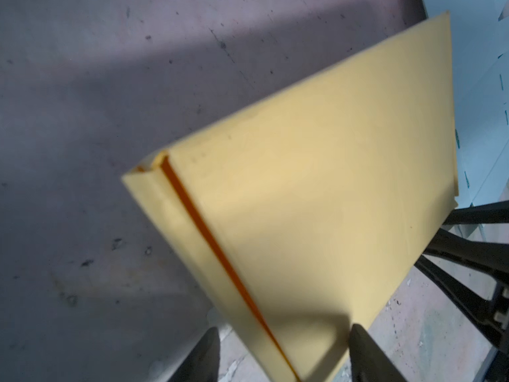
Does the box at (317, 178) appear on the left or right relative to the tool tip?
right
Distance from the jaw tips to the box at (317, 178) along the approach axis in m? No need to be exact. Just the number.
0.01
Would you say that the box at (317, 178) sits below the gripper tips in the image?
no
